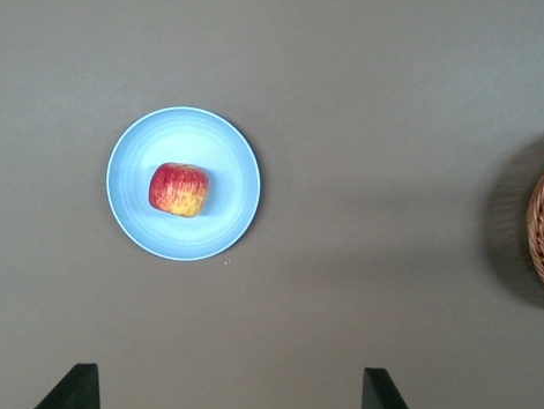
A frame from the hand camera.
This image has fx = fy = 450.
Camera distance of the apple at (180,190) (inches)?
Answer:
It's about 20.8 in away.
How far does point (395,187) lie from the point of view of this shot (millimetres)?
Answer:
Depth: 605 mm.
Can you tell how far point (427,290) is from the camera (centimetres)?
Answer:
Somewhere near 62.4 cm.
